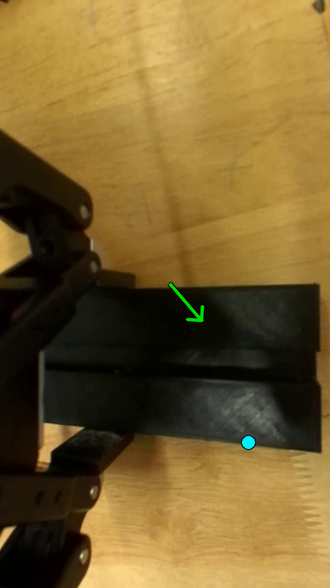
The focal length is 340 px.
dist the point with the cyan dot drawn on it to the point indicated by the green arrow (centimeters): 5.0
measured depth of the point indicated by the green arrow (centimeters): 13.5
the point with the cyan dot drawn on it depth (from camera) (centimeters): 13.1
